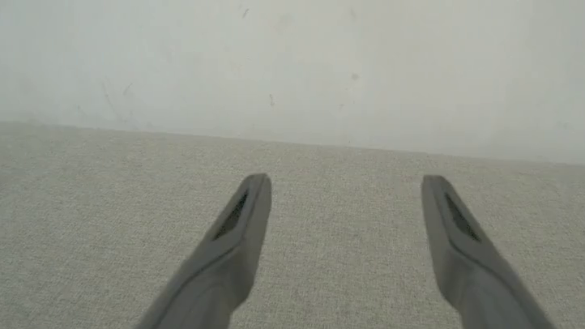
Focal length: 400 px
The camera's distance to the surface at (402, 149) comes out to 60.3 centimeters.
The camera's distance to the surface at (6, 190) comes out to 40.0 centimeters.
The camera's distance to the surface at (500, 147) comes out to 56.5 centimeters.
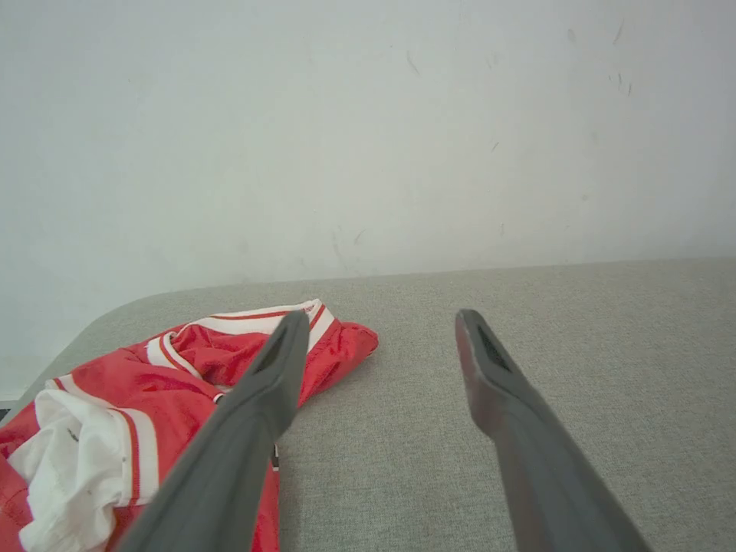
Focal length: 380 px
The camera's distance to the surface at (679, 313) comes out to 34.8 centimeters.
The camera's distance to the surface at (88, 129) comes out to 50.3 centimeters.
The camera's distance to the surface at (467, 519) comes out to 20.8 centimeters.
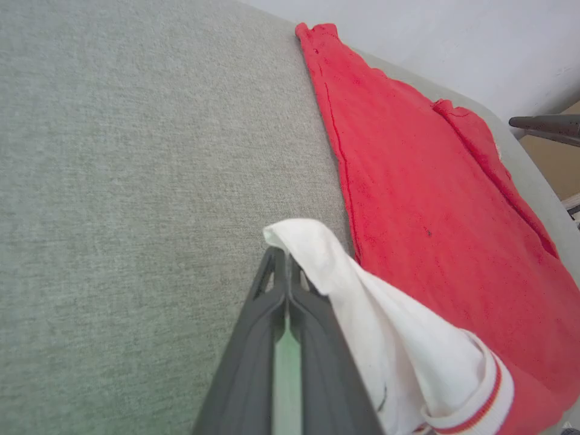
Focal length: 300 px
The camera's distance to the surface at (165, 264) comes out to 12.7 centimeters.
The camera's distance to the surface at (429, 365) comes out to 9.6 centimeters.
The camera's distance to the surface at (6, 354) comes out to 9.3 centimeters.
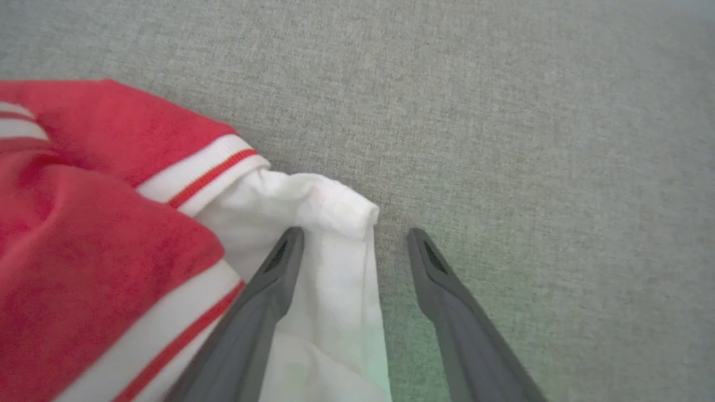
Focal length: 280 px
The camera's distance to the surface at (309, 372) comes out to 8.8 centimeters.
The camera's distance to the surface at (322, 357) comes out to 9.3 centimeters.
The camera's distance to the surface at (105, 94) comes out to 8.6 centimeters.
